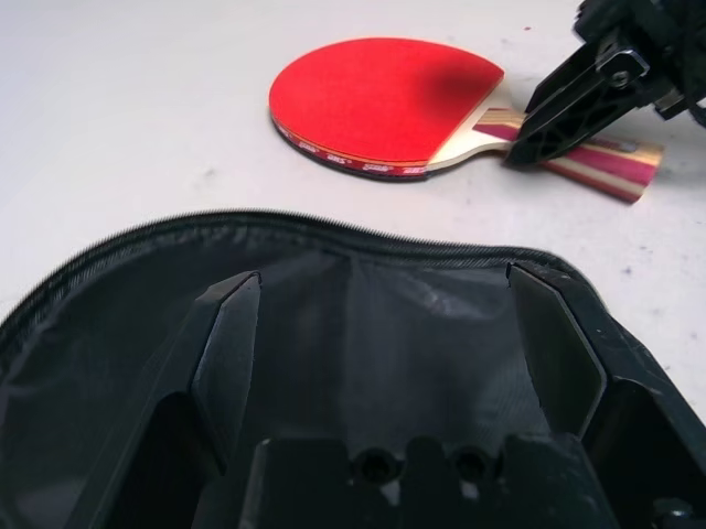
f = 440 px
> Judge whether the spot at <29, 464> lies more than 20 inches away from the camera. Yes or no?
No.
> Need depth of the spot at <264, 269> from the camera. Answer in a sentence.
Measured from the camera, the spot at <264, 269> is 22.0 centimeters away.
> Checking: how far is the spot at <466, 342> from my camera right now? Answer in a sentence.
In this image, the depth of the spot at <466, 342> is roughly 18.9 centimeters.
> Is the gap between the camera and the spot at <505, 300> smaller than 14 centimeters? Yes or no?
No.
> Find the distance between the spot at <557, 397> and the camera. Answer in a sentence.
From the viewpoint of this photo, the spot at <557, 397> is 9.3 centimeters away.
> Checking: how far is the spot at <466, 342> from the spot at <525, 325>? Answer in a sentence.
The direct distance between the spot at <466, 342> and the spot at <525, 325> works out to 7.9 centimeters.
